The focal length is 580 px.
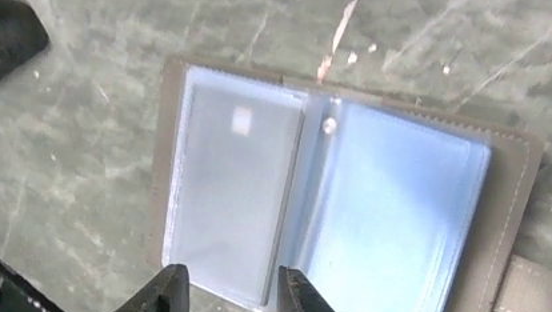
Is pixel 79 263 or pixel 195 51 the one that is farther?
pixel 79 263

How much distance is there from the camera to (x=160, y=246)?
283mm

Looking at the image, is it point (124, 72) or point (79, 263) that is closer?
point (124, 72)

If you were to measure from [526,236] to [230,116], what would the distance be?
0.122m

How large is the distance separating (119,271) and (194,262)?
0.187 ft

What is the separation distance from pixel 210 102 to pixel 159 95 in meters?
0.037

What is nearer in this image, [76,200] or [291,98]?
[291,98]

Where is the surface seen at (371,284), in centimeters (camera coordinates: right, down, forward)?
(3.6, 5.0, 22.1)

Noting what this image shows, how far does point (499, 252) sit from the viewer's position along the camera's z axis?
0.693 feet

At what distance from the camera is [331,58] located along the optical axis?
23.3cm

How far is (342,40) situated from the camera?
9.09 inches

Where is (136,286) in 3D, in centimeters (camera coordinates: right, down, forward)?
(-7.2, 6.7, 29.3)

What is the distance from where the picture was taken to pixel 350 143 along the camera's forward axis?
22.4 centimetres

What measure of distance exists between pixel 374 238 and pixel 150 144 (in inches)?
4.74

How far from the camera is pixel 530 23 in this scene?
7.92 inches

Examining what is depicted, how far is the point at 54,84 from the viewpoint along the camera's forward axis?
0.994 ft

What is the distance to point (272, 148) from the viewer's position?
0.769ft

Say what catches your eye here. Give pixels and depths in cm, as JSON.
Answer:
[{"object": "card holder", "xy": [392, 204], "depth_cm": 21.4}]
